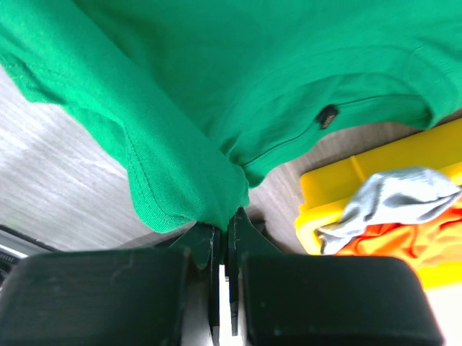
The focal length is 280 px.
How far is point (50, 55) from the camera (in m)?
0.12
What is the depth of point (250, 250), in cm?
8.0
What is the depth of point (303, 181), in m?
0.26
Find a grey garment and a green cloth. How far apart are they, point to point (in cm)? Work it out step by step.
Grey garment: pixel (408, 196), depth ≈ 18.5 cm
Green cloth: pixel (204, 93), depth ≈ 19.5 cm
Offset in the image plane ≈ 15.3 cm
Depth offset = 19.5 − 18.5 = 1.0 cm
Distance = √(offset in the image plane² + depth offset²) = √(15.3² + 1.0²) = 15.3 cm
